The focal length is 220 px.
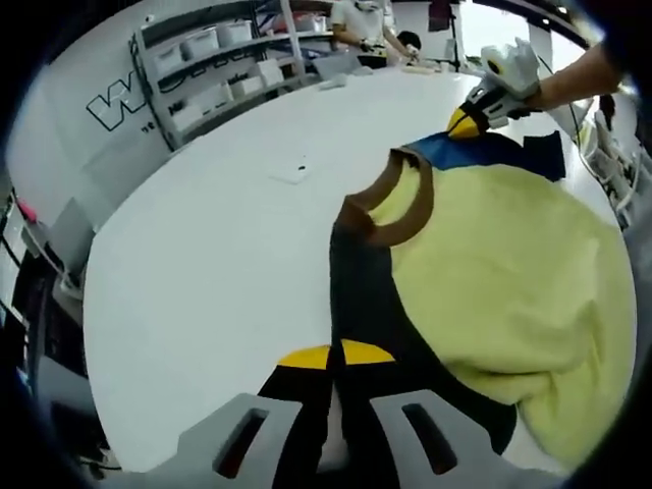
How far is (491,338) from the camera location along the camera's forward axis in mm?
100

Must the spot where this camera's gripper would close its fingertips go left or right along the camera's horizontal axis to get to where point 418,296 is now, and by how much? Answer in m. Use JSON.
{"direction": "right", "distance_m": 0.065}

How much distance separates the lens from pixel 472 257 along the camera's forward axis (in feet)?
0.505

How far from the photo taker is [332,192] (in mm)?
246

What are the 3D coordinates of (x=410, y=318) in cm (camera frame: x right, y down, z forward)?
(5.3, 4.9, 13.0)

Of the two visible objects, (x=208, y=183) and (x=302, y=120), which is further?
(x=302, y=120)

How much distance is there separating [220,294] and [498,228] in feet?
0.910

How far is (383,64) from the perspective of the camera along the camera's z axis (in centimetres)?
122.9

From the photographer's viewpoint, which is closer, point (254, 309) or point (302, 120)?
point (254, 309)

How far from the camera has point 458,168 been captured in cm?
23.1

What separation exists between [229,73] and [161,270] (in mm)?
2705

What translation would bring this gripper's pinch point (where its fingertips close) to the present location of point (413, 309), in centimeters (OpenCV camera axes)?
(5.9, -0.6, 1.1)

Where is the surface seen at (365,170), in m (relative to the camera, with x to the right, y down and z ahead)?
(0.045, -0.095, 0.265)

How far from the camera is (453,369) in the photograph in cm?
10.1

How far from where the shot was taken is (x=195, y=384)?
0.126 m

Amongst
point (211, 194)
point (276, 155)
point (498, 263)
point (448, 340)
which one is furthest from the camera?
point (276, 155)

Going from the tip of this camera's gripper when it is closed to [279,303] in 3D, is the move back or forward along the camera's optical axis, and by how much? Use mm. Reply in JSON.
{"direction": "forward", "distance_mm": 43}

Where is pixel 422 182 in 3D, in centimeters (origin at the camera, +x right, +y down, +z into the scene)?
(9.5, -6.3, 20.2)

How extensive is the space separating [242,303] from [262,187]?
6.65 inches

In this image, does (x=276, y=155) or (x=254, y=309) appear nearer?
(x=254, y=309)

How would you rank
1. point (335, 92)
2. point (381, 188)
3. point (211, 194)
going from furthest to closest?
point (335, 92)
point (211, 194)
point (381, 188)

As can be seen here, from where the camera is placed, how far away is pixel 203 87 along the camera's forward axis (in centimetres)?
158.5

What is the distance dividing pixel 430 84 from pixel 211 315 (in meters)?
1.060

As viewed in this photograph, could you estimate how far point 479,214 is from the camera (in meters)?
0.182

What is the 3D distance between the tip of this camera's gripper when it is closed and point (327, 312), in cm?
3.2

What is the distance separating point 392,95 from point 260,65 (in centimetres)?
192.1

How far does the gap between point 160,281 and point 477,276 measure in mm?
334
